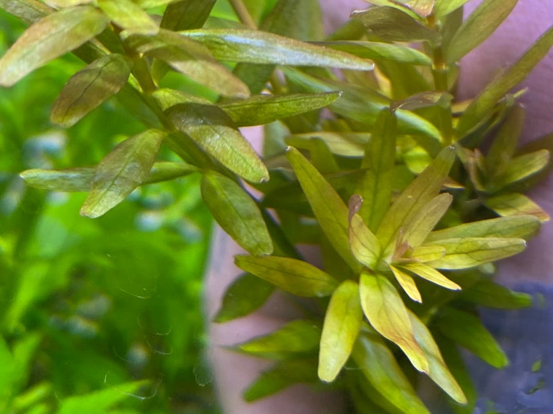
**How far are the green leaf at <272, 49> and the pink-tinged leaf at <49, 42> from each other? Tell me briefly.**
Best guess: 3.4 centimeters.

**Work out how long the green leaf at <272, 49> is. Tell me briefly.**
2.9 centimeters, roughly.

